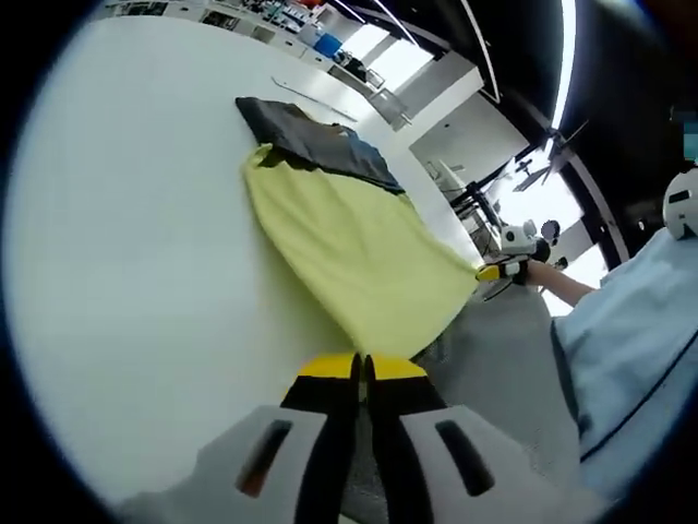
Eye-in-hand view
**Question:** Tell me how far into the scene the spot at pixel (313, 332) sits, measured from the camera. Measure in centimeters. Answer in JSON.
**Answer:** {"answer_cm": 16.6}

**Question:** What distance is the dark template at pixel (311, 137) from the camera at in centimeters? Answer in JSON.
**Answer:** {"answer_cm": 31.2}

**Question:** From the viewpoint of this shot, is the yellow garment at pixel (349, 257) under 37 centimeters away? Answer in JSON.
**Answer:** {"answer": true}

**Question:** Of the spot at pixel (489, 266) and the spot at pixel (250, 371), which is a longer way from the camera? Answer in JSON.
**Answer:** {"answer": "spot at pixel (489, 266)"}

